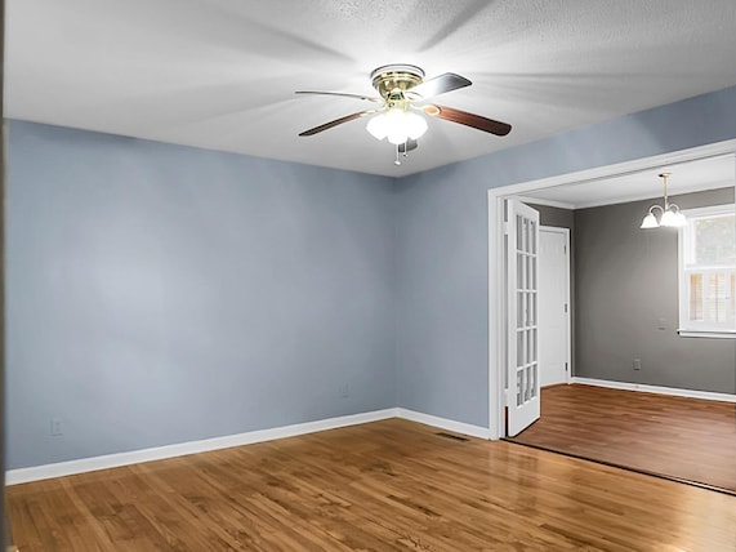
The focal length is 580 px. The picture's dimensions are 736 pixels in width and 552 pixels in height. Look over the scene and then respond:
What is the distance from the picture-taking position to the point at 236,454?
4.41 meters

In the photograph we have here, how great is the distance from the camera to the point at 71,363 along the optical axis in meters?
3.97

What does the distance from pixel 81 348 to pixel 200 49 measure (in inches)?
92.3

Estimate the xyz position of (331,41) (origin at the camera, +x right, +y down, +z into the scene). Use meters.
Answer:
(-0.17, -1.07, 2.67)

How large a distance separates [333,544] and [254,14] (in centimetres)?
242

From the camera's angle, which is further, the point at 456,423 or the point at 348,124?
the point at 456,423

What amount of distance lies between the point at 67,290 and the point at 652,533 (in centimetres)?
382

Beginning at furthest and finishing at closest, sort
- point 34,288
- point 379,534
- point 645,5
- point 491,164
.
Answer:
point 491,164 → point 34,288 → point 379,534 → point 645,5

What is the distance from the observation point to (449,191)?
519 centimetres

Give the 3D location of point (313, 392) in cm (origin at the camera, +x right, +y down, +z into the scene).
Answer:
(-48, 103, 516)

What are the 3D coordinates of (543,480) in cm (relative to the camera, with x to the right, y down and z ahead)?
(112, 131, 374)

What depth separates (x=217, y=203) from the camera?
4.64 metres

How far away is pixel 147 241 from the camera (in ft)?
14.1

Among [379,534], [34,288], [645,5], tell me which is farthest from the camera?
[34,288]

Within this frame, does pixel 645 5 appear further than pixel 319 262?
No

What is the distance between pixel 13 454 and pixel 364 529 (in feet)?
7.89

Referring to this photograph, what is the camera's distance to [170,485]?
12.1 feet

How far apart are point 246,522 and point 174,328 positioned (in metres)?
1.81

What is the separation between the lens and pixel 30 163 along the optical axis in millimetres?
3852

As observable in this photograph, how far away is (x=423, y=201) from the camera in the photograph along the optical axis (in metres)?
5.47

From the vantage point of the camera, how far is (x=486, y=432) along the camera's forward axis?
481 cm

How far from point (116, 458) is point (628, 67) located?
4.08 m

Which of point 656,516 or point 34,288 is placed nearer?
point 656,516
